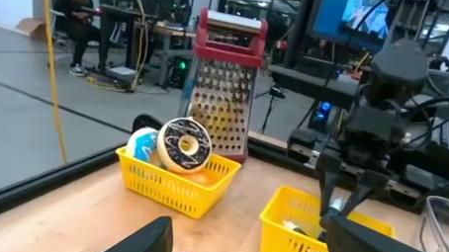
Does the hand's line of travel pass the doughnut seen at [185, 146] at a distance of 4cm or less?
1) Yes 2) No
2
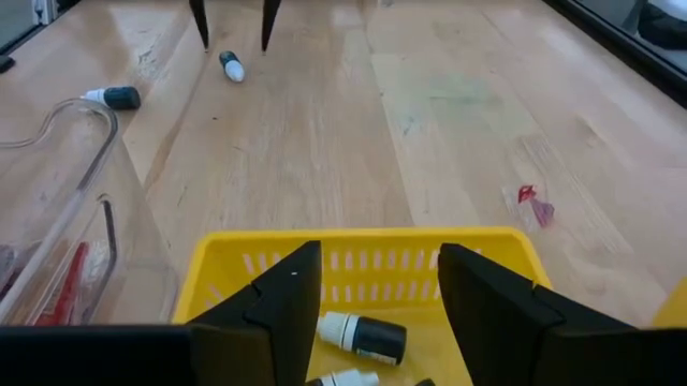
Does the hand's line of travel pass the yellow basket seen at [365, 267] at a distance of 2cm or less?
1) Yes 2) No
2
